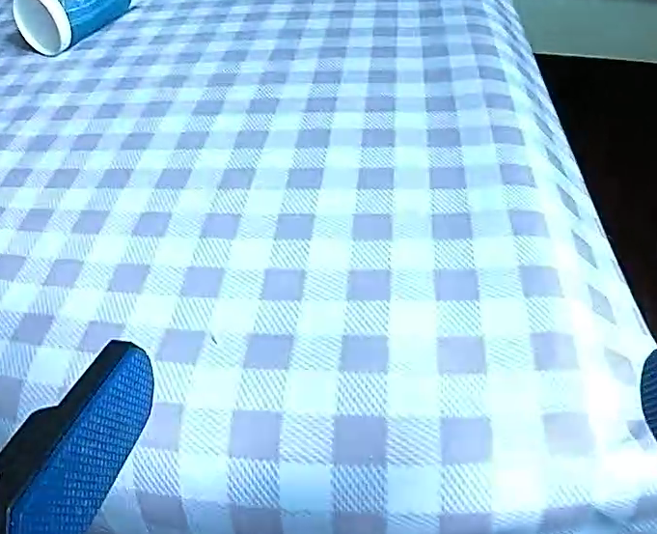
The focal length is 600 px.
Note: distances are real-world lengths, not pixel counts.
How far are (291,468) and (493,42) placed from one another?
0.265m

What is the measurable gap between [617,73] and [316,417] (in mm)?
1019

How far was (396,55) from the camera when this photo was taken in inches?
12.29

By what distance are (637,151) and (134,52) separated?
0.895 m

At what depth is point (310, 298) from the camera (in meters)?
0.196

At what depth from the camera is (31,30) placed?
13.57 inches

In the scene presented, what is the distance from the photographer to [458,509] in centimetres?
15.1

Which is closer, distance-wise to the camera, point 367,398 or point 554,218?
point 367,398

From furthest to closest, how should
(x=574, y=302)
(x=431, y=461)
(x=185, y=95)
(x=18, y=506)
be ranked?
(x=185, y=95) > (x=574, y=302) > (x=431, y=461) > (x=18, y=506)

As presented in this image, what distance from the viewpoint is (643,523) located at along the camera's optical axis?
0.154 m

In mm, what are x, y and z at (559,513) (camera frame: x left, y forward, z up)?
(-62, 149, -72)

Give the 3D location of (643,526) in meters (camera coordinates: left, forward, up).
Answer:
(-0.094, 0.155, -0.085)

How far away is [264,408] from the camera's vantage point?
6.57 inches

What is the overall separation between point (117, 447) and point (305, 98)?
21.9cm

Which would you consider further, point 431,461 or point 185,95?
point 185,95

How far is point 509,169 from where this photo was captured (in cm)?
23.3

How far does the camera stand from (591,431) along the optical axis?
0.502 feet

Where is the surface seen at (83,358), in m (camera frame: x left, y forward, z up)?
(0.080, 0.182, -0.032)

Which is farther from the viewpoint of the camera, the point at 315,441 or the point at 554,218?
the point at 554,218

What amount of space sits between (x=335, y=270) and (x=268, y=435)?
0.065 m

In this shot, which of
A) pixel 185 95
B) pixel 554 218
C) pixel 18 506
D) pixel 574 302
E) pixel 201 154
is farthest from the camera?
pixel 185 95

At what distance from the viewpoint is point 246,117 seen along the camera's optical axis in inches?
10.97

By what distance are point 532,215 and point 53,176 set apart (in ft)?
0.695
